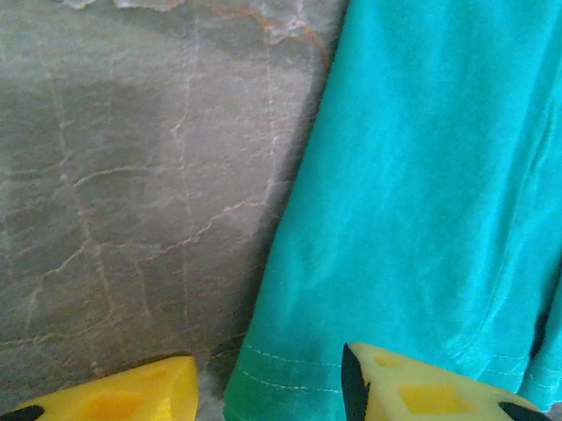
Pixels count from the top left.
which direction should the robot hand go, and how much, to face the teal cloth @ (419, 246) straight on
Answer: 4.8 centimetres to the right, 1.6 centimetres up
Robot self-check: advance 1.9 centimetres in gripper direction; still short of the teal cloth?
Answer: yes
